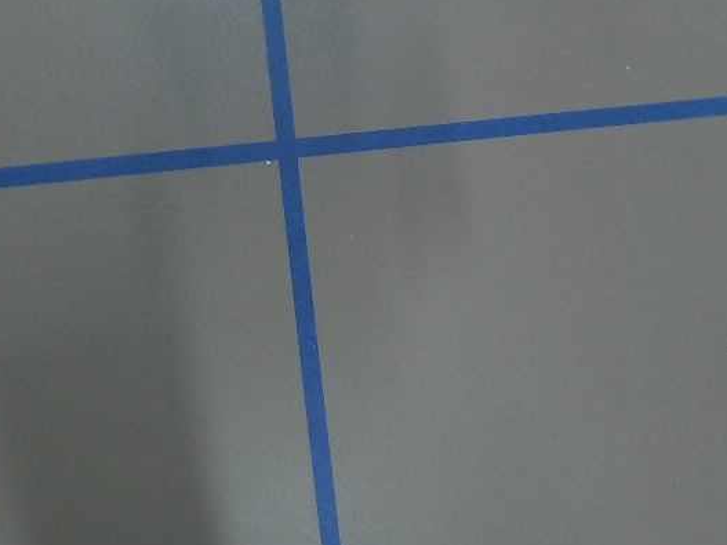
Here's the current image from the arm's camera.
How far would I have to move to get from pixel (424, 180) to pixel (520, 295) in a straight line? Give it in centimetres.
It comes to 7.8cm.
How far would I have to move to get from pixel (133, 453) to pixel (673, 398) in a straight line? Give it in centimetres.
It comes to 28.1cm.
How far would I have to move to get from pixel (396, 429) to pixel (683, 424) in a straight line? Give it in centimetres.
It comes to 15.3cm.
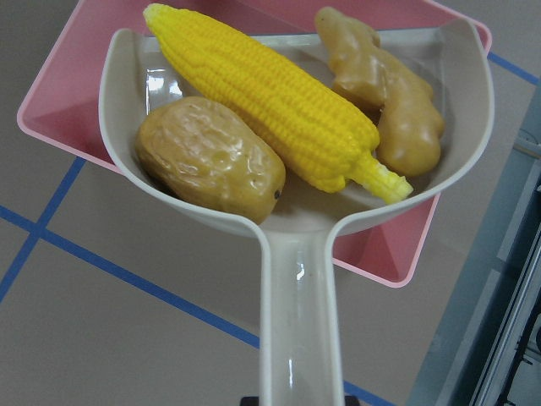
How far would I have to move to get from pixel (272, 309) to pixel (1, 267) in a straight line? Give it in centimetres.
It comes to 34.5cm.
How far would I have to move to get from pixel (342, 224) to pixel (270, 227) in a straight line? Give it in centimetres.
It comes to 7.4cm.
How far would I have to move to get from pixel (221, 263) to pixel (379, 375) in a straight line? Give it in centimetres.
It comes to 19.4cm.
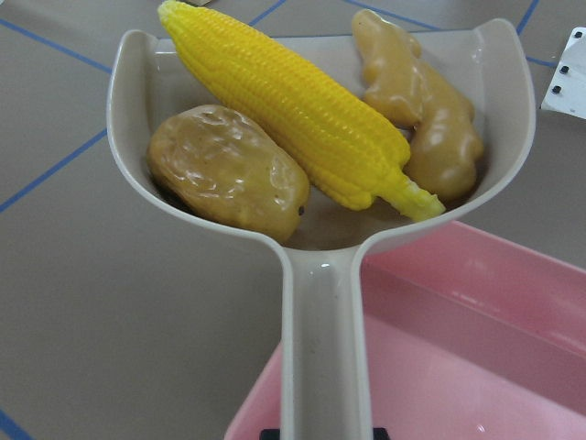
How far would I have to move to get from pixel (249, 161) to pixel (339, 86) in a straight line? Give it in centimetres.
It comes to 6.0cm.
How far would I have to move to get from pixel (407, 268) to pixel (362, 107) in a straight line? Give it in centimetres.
It comes to 25.1cm.
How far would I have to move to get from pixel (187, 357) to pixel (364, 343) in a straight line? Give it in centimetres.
It comes to 28.5cm.
